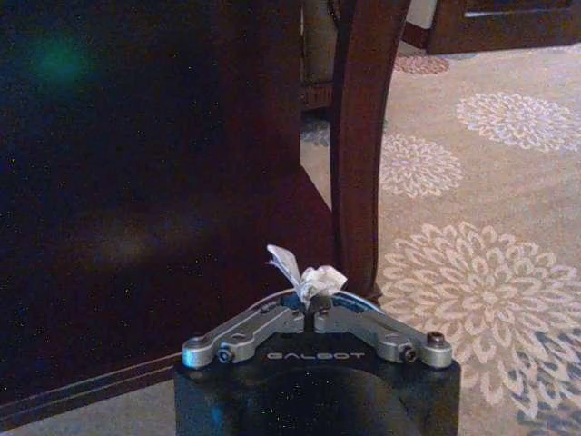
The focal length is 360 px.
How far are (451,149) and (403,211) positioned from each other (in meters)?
0.367

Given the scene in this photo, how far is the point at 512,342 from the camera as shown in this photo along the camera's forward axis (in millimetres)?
634

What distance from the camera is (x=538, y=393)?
56.9 centimetres

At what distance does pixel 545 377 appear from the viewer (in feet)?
1.928

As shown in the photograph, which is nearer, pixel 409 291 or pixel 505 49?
pixel 409 291

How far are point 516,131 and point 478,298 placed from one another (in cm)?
77.3

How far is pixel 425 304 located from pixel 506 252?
257 millimetres

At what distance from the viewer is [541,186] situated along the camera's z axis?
3.160 feet

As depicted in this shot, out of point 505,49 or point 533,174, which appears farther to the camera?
point 505,49

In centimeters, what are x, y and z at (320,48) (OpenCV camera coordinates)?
(9.8, -50.5, 104.3)

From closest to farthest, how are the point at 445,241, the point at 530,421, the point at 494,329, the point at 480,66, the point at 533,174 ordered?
the point at 530,421 → the point at 494,329 → the point at 445,241 → the point at 533,174 → the point at 480,66

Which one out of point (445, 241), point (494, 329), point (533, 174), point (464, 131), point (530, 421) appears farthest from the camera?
point (464, 131)

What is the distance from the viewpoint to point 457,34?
1699 millimetres

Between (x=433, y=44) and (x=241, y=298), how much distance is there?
5.528ft

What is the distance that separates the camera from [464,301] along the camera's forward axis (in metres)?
0.700

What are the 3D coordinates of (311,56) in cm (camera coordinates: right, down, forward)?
(7.5, -48.9, 106.1)

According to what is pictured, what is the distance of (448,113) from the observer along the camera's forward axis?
1.299m

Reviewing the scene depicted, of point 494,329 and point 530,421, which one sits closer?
point 530,421

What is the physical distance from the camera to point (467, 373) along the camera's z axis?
0.593 m

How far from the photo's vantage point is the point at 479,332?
648 mm

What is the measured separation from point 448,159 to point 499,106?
46.4 cm

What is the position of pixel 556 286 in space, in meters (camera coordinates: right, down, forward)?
(0.550, 0.136, 0.720)

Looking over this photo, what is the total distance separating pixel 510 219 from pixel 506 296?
25.3 cm
